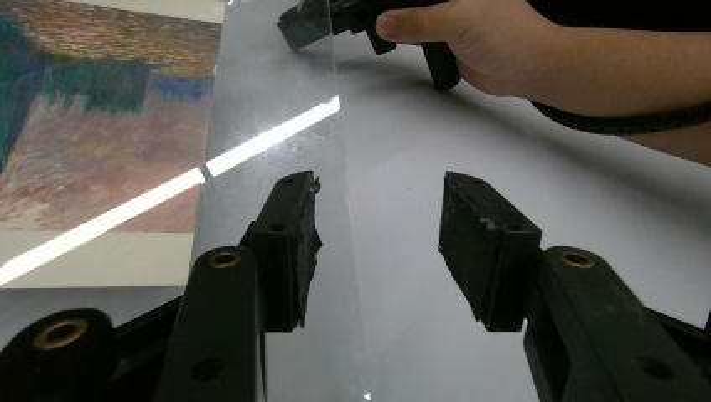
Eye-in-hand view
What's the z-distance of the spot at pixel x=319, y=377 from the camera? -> approximately 150 mm
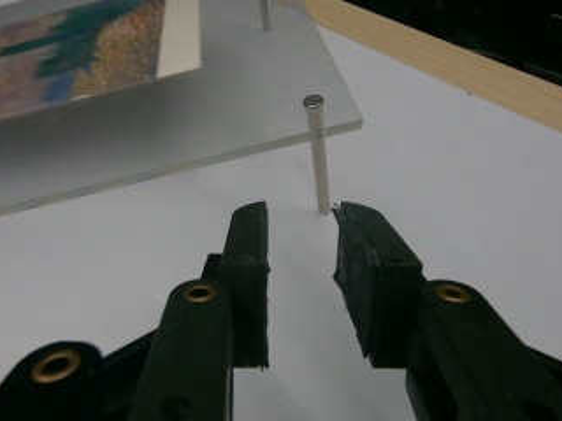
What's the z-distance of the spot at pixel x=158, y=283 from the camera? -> approximately 173 mm
